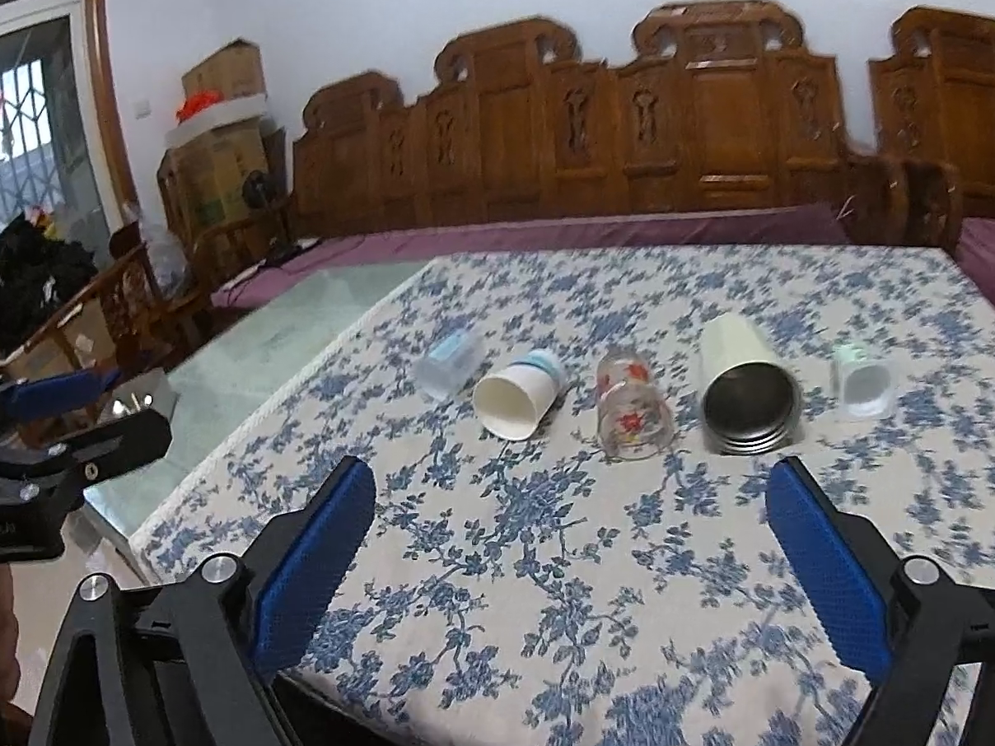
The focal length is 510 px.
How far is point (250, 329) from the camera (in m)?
0.879
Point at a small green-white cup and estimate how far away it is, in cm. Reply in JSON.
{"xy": [862, 380], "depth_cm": 40.7}
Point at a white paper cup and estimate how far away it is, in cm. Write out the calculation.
Position in the image: (518, 397)
Endpoints: (487, 430), (551, 353)
Span in the image = √((551 - 487)² + (430 - 353)²) = 100 px
Physical span ≈ 10.0 cm
Depth = focal length × physical span / span in the image = 510 × 10.0 / 100 = 51.0 cm
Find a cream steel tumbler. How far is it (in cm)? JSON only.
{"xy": [748, 386], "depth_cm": 43.4}
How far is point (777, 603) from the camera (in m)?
0.281
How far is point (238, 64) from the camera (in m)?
1.700
